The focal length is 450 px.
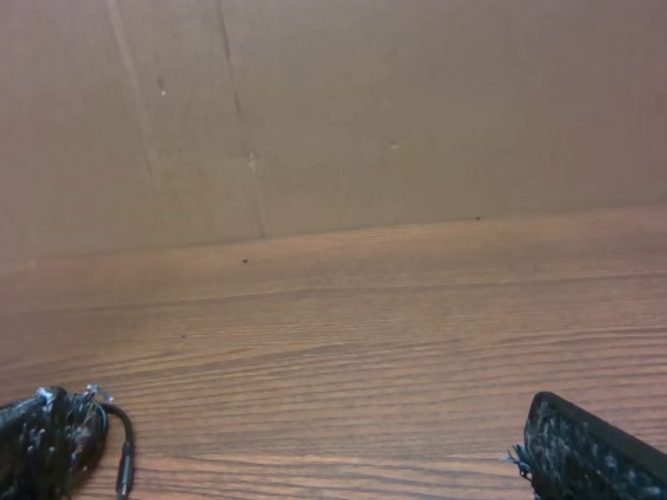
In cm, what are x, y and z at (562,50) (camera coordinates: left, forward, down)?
(-26.1, 52.7, -22.9)

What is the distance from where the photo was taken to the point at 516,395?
33.5 cm

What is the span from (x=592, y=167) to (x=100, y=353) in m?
0.615

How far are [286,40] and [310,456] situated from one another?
1.521ft

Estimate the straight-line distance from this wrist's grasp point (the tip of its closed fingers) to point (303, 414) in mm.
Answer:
263

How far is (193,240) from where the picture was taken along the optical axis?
2.199 feet

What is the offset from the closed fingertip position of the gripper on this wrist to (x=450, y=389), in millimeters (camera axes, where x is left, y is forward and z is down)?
(-94, 251, 71)

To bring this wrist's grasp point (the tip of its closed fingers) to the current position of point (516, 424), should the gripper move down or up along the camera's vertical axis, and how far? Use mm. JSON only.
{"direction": "down", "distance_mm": 83}

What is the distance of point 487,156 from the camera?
1.919ft

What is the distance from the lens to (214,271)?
0.581m

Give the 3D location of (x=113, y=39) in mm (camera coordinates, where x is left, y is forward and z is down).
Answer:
(282, 558, -270)

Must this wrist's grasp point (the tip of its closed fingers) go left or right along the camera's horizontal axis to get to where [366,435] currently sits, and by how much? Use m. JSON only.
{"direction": "right", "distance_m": 0.028}

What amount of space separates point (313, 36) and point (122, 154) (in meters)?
0.312

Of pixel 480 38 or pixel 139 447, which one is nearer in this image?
pixel 139 447

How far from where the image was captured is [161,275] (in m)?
0.590

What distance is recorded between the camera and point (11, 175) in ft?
2.134

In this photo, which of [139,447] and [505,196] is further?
[505,196]

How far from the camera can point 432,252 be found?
0.550m

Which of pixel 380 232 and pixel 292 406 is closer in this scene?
pixel 292 406

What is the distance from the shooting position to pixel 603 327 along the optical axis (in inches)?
15.32

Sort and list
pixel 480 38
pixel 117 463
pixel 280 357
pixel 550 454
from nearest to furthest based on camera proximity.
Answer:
1. pixel 550 454
2. pixel 117 463
3. pixel 280 357
4. pixel 480 38

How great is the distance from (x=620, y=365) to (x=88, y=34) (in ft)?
2.216

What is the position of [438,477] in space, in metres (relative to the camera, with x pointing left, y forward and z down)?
(-0.064, 0.282, 0.140)

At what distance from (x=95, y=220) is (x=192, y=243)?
0.156m

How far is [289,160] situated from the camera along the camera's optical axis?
1.994ft

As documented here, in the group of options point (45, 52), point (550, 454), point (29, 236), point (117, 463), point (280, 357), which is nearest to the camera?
point (550, 454)

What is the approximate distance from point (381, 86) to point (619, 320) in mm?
359
